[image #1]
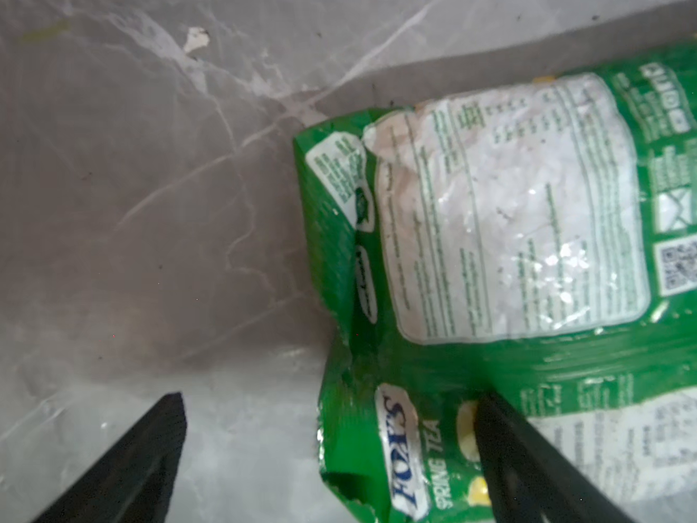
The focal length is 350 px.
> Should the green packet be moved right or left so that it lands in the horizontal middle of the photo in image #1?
left
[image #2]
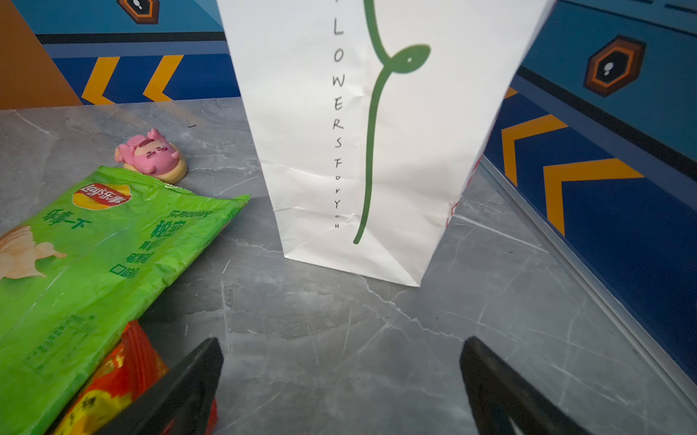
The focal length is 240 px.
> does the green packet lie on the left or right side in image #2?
left
